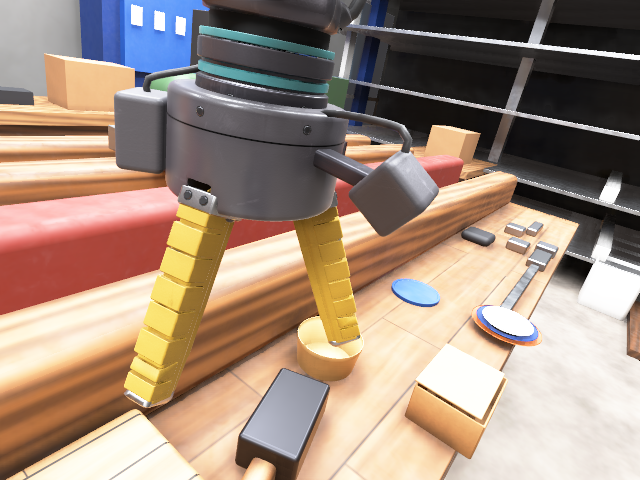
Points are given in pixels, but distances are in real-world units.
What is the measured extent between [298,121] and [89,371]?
372mm

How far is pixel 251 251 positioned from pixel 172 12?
395.6cm

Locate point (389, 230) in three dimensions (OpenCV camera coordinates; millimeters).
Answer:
(27, -4, 155)

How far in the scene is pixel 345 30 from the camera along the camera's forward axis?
168.99 inches

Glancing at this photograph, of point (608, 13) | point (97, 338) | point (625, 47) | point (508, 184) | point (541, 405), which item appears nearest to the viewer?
point (97, 338)

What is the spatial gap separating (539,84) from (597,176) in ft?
4.077

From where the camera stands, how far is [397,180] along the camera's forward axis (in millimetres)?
145

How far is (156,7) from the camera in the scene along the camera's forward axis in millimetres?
3588

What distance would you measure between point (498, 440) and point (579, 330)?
146.3 centimetres

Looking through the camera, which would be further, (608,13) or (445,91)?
(445,91)

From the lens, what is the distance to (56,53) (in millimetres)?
3652

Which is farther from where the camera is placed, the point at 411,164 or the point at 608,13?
the point at 608,13

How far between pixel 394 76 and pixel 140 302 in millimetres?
5840

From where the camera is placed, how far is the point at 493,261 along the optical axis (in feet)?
4.023

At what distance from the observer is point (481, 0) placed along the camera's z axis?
4.062m

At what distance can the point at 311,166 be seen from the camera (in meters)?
0.177

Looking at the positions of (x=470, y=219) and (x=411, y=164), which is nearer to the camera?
(x=411, y=164)

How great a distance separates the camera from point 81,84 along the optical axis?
2566mm

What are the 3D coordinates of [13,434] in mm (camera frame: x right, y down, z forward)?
(-278, 176, 360)

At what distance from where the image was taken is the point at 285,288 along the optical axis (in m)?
0.631

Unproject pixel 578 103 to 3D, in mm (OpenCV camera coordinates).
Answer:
(2887, -1525, 4432)

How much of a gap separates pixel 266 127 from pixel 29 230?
22.57 inches

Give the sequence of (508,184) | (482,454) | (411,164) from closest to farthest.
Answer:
(411,164), (482,454), (508,184)
